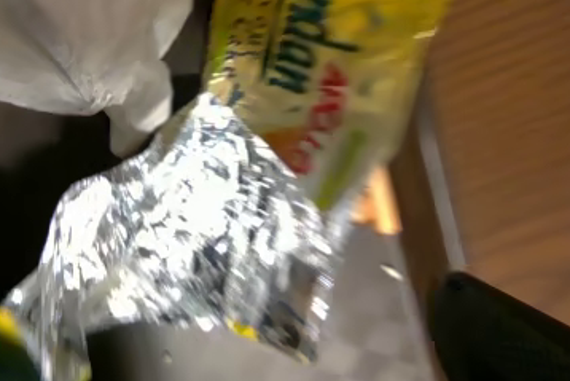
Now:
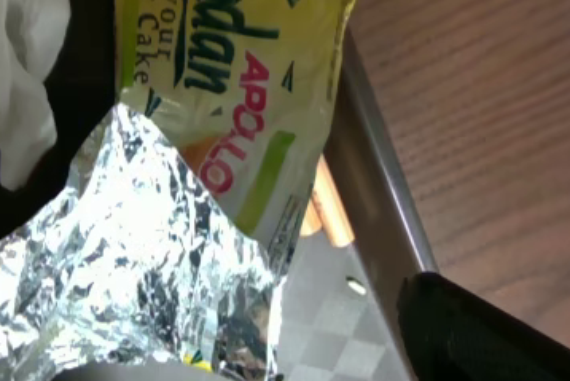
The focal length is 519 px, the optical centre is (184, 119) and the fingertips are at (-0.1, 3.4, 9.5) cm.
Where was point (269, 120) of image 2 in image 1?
[345, 121]
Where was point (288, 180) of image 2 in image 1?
[358, 173]
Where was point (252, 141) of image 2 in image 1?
[330, 136]
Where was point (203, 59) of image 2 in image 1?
[287, 63]
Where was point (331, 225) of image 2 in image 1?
[381, 216]
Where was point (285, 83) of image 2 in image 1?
[362, 91]
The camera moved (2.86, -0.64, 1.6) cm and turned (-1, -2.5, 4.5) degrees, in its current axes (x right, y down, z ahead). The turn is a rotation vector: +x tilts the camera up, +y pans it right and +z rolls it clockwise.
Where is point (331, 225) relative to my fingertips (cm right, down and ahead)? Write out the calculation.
Same point in image 1: (381, 216)
Lens distortion: small
Without the rotation = (381, 216) rotated by (1, 2.5, -4.5) degrees = (414, 191)
Disparity in x = 414 - 331 = 83 px
Pixels from centre = 414 - 184 = 230 px
Depth = (focal length × move right - pixels from centre × move ahead) / disparity = (519 × 2.86 - 230 × 1.6) / 83 = (1484.34 - 368) / 83 = 1116.34 / 83 = 13.4 cm
Right of the camera = (x - centre x) × depth / focal length = (331 - 184) × 13.4 / 519 = 3.8 cm
Down from the camera = (y - centre y) × depth / focal length = (225 - 119) × 13.4 / 519 = 2.7 cm
Offset = (right, down, depth) - fingertips = (3.8, 2.7, 13.4) - (-0.1, 3.4, 9.5) = (3.9, -0.7, 3.9) cm
Would closing now pinch that exact spot? no
